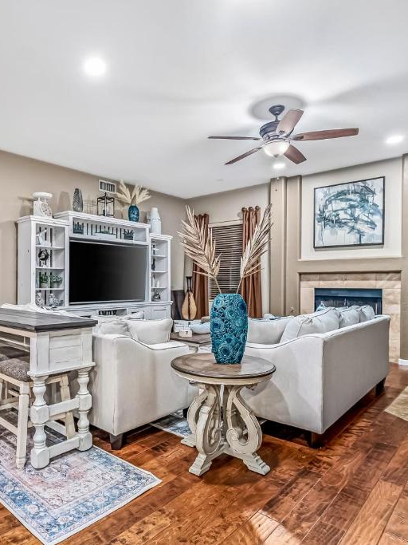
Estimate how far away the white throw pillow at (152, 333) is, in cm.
270.9
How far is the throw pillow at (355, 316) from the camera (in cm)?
325.8
